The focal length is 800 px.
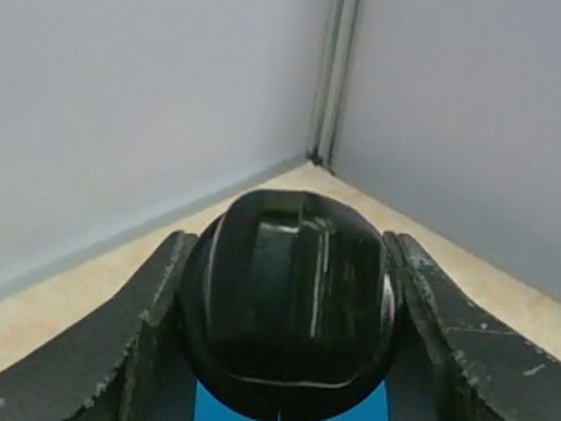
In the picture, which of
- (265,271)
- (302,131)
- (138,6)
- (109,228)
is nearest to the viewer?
(265,271)

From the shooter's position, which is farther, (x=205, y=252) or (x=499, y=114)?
(x=499, y=114)

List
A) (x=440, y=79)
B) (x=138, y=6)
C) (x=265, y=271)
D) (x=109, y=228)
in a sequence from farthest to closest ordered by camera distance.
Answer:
(x=440, y=79) → (x=109, y=228) → (x=138, y=6) → (x=265, y=271)

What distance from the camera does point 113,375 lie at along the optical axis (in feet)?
0.281

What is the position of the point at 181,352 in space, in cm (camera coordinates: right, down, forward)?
(-1.4, 2.0, 11.4)

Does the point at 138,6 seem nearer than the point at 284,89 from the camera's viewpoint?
Yes

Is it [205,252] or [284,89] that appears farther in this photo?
[284,89]

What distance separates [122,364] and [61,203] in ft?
2.369

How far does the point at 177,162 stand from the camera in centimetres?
88.2

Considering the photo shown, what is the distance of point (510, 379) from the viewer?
0.278 ft

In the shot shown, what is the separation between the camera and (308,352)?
10.5cm

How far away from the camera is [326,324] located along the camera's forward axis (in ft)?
0.349

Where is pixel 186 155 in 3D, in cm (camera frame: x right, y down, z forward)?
(-10.4, -6.2, 88.8)

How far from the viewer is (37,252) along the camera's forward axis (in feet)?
2.600

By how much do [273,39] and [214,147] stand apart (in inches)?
5.59

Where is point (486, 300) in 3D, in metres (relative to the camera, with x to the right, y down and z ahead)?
(0.212, 0.092, 0.822)

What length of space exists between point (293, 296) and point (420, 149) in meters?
0.880

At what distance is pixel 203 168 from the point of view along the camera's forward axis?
3.016ft

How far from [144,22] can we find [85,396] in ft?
2.336

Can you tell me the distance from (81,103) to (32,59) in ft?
0.244

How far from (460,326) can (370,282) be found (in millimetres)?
16

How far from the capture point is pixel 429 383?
0.313ft

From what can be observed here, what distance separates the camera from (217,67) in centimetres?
85.9
